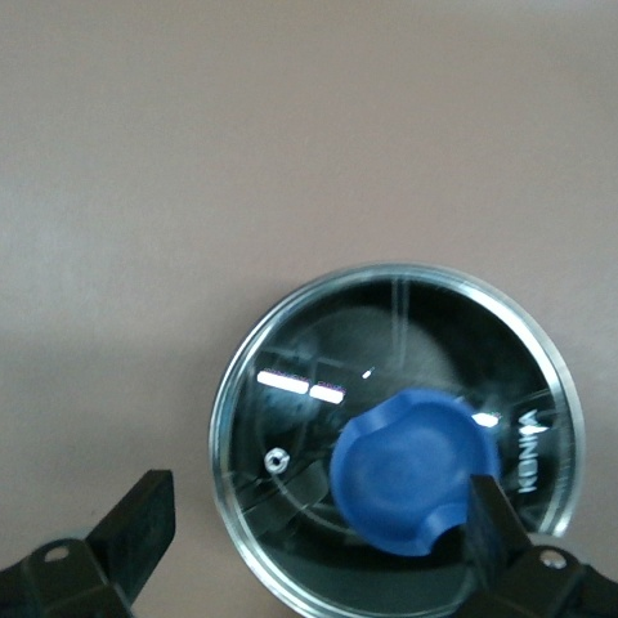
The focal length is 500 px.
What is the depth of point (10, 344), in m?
0.310
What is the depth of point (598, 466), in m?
0.315
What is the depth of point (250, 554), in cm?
22.4
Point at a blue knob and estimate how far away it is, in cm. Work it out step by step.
Pixel: (407, 470)
Edge pixels: (349, 523), (472, 413)
Size in pixels = sqrt((472 - 349)**2 + (523 - 413)**2) = 165 px
True size ~ 5.9 cm
Distance from the camera = focal length * true size / size in pixels = 500 * 5.9 / 165 = 17.9 cm
